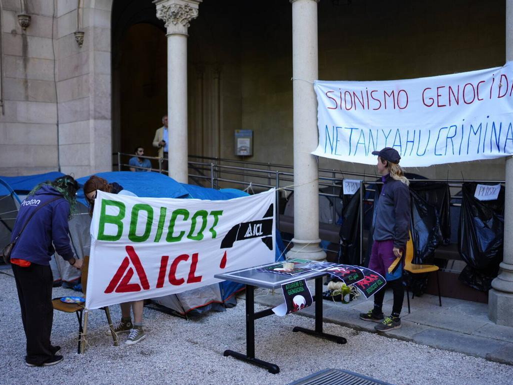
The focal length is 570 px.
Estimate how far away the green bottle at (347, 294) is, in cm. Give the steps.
Edge pixels: (344, 284), (345, 303)
Actual size ≈ 25.8 cm
Size in the image = √((345 − 344)² + (303 − 284)²) = 19 px
Distance from the camera = focal length × actual size ÷ size in the image = 570 × 25.8 ÷ 19 = 774.0 cm
